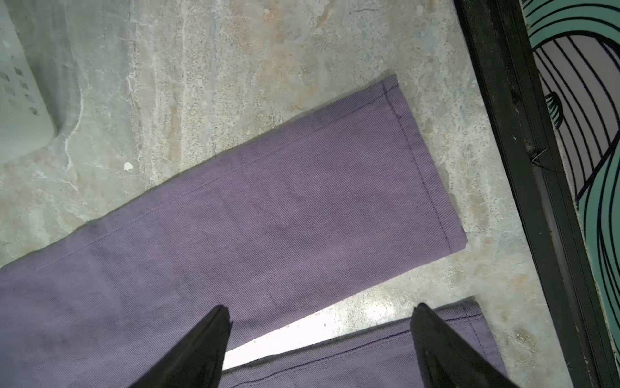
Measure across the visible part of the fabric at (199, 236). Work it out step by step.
Real span: about 15.8 cm
Edge pixels: (174, 177), (246, 341)
Apparent span = sqrt((246 - 174)^2 + (341 - 177)^2) = 179 px
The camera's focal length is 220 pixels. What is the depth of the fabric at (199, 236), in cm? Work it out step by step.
Distance from the camera = focal length * real span / apparent span = 220 * 15.8 / 179 = 19.4 cm
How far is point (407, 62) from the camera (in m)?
0.184
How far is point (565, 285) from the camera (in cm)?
20.5
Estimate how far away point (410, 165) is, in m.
0.191
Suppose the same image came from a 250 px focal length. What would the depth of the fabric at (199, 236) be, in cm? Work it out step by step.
Distance from the camera = focal length * real span / apparent span = 250 * 15.8 / 179 = 22.1 cm
